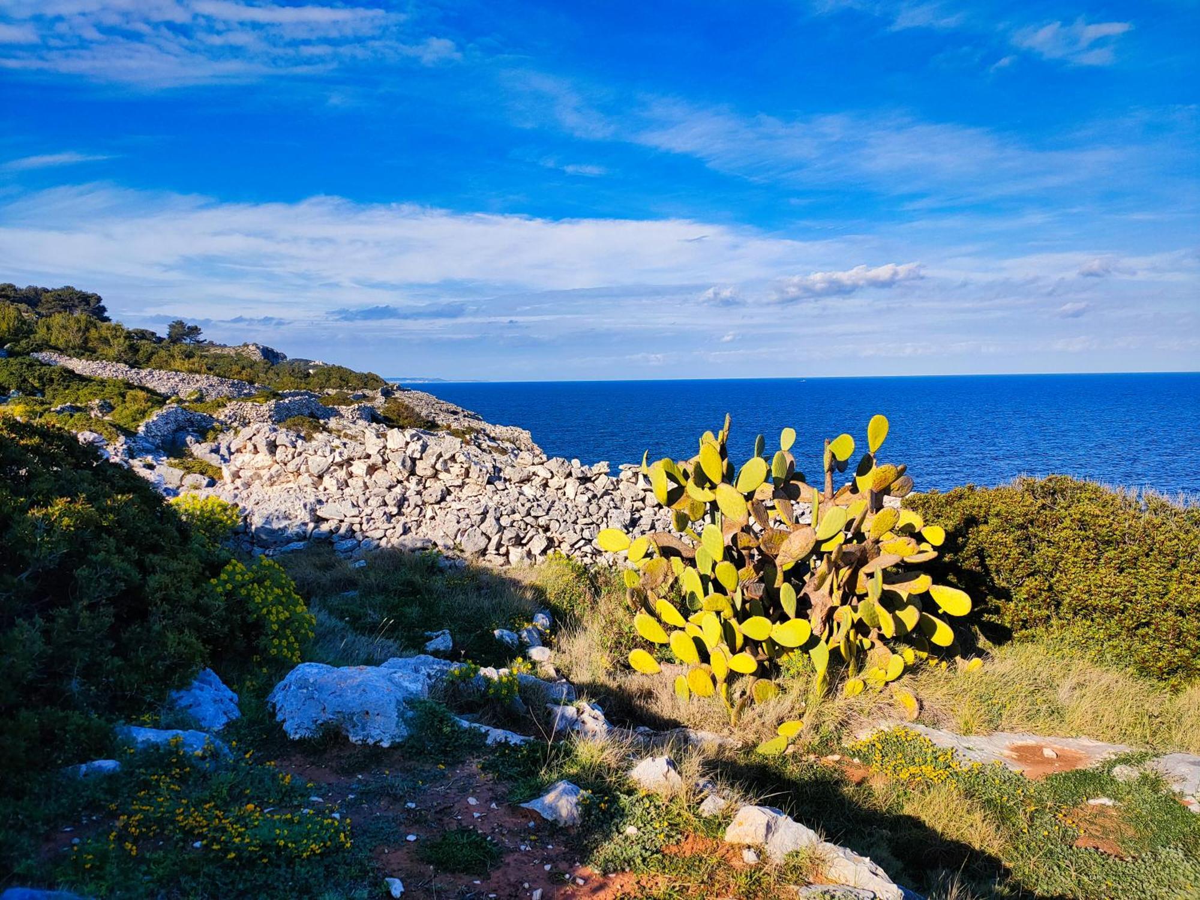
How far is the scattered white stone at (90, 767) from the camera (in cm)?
387.9
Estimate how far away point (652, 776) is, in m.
4.602
